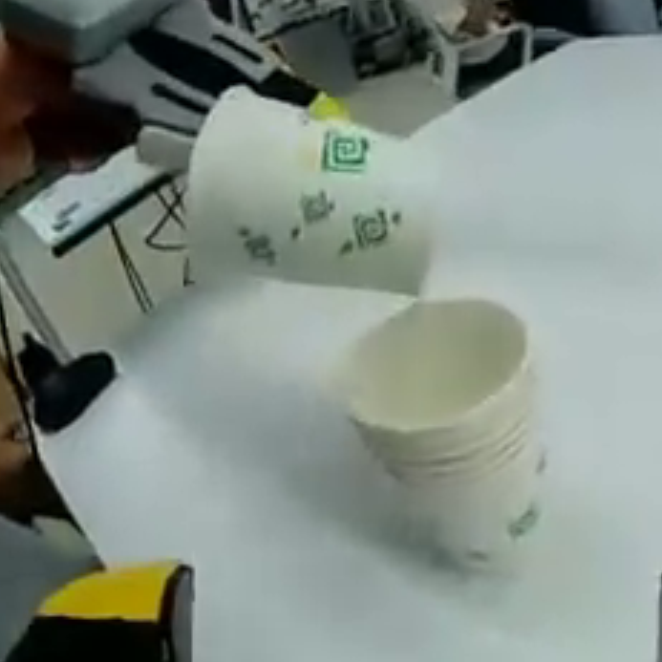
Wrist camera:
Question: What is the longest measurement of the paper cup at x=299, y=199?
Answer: 0.082 m

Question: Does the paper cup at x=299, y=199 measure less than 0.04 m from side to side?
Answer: no

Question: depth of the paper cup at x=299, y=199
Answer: 0.195 m

